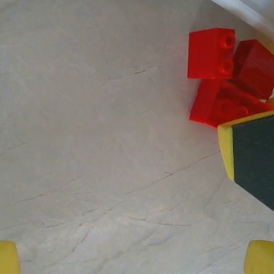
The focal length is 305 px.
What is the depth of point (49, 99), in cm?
18.1
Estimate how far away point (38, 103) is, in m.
0.179
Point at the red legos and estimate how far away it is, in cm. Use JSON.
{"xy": [227, 76], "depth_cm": 19.8}
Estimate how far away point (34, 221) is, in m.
0.192
